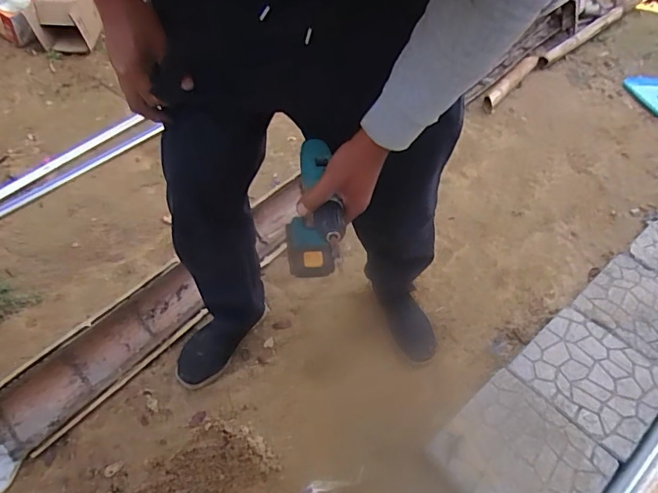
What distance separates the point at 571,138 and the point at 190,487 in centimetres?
186.8

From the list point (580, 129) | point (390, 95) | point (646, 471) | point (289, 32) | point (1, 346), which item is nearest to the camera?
point (390, 95)

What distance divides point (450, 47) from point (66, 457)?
1.068 m

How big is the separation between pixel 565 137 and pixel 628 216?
1.489ft

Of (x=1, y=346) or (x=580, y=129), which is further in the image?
(x=580, y=129)

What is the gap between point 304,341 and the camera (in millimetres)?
1207

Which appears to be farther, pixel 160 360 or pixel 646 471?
pixel 160 360

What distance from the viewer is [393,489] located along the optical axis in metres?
0.984

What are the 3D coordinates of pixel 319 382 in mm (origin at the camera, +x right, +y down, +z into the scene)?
(-22, 332, 1141)

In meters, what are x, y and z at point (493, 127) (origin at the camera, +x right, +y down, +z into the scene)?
(0.683, -0.495, 1.952)

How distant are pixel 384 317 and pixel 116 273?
74.3cm

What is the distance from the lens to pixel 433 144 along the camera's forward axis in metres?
0.756

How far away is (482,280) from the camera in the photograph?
142.0 cm

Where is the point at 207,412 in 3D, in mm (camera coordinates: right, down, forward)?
(-279, 382, 1071)

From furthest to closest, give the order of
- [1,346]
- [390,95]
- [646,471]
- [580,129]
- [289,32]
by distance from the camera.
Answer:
1. [580,129]
2. [1,346]
3. [646,471]
4. [289,32]
5. [390,95]

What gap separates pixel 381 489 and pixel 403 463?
3.02 inches

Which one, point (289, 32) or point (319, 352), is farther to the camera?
point (319, 352)

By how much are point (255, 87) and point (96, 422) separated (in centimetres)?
82.7

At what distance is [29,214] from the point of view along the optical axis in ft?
4.490

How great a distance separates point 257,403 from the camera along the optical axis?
1.102m

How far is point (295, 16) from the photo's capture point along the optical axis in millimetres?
629

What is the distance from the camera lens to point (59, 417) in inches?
39.27

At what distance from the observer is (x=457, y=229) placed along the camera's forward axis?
152.9 cm
